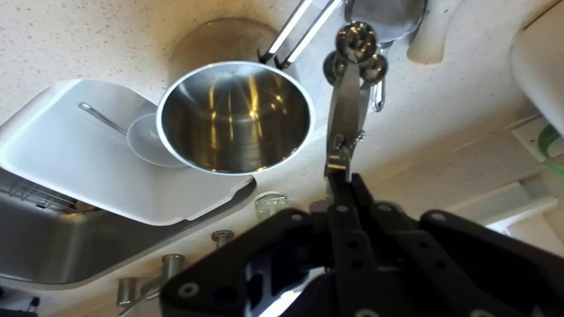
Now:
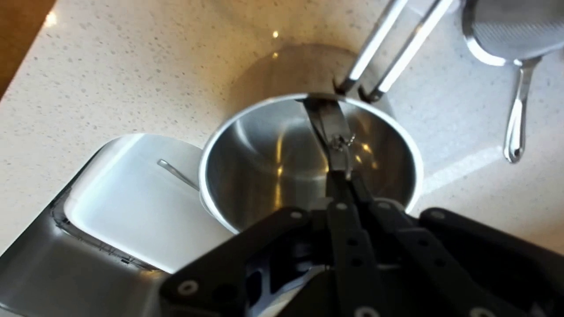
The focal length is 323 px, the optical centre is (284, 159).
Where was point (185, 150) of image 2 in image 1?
[111, 94]
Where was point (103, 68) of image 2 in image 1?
[52, 19]
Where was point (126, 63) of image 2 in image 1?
[77, 16]
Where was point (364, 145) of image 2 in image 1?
[277, 96]
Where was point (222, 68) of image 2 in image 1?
[166, 29]
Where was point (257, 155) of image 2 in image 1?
[196, 103]
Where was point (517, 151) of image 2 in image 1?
[379, 103]
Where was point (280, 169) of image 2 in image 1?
[214, 114]
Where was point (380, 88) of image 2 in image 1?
[289, 59]
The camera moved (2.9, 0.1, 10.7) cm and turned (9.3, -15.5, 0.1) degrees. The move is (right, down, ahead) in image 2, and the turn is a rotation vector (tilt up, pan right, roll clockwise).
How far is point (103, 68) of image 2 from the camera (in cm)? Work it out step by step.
Match in image 1: (52, 19)
Lens distortion: small
Corrected for the turn = (52, 19) rotated by (-9.3, 15.5, -0.1) degrees = (173, 92)
Disparity in x = 173 − 103 = 70 px
Pixels from centre = 173 − 284 = -111 px
Depth = (focal length × move right − pixels from centre × move ahead) ÷ disparity = (323 × 2.9 − (-111) × 10.7) ÷ 70 = (936.7 − (-1187.7)) ÷ 70 = 2124.4 ÷ 70 = 30.3 cm
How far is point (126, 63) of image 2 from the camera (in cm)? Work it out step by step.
Match in image 1: (77, 16)
Lens distortion: small
Corrected for the turn = (77, 16) rotated by (-9.3, 15.5, -0.1) degrees = (191, 88)
Disparity in x = 191 − 126 = 65 px
Pixels from centre = 191 − 284 = -93 px
Depth = (focal length × move right − pixels from centre × move ahead) ÷ disparity = (323 × 2.9 − (-93) × 10.7) ÷ 65 = (936.7 − (-995.1)) ÷ 65 = 1931.8 ÷ 65 = 29.7 cm
